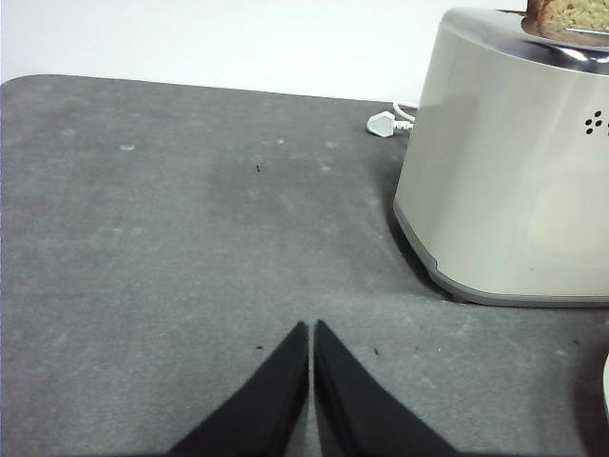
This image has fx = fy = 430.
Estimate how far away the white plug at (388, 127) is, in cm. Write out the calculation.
Real size: about 3.3 cm
Opposite edges: (384, 137), (394, 115)
Size in pixels = sqrt((394 - 384)^2 + (137 - 115)^2) = 24 px
Depth = focal length * real size / size in pixels = 430 * 3.3 / 24 = 59.1 cm
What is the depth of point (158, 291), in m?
0.30
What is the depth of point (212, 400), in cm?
23.5
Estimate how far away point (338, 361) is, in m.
0.10
